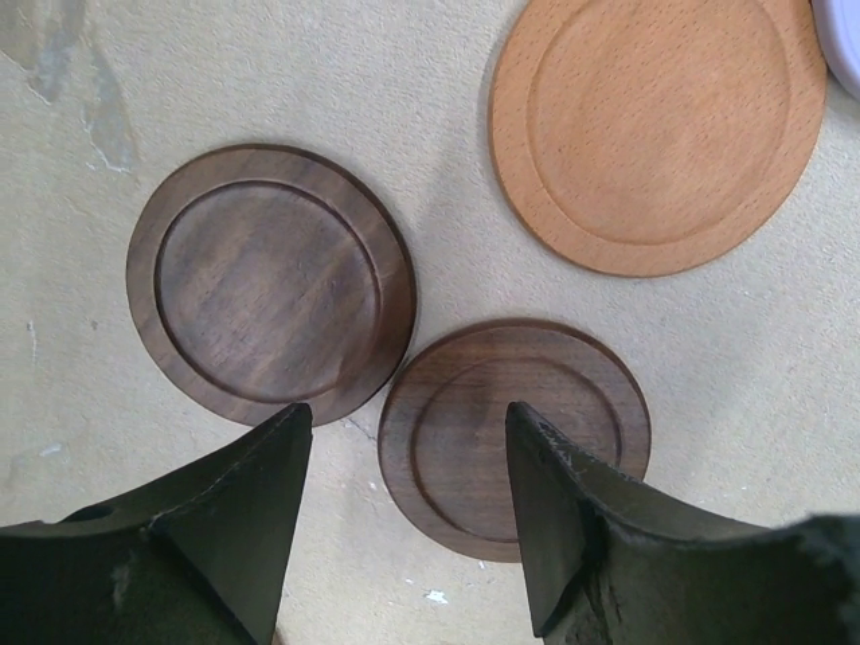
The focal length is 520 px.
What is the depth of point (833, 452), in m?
0.176
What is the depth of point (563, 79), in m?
0.140
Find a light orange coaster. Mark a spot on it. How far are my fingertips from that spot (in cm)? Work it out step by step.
Where the fingertips would meet: pixel (407, 415), depth ≈ 14.8 cm
Light orange coaster: pixel (655, 126), depth ≈ 14.3 cm
Ahead = object depth - fingertip depth = 14.3 - 14.8 = -0.5 cm
Right of the fingertips ≈ 6.8 cm
Down from the fingertips ≈ -8.0 cm
Straight-line distance = sqrt(ahead^2 + right^2 + down^2) = sqrt((-0.5)^2 + 6.8^2 + (-8.0)^2) = 10.5 cm
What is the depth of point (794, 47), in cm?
13.6
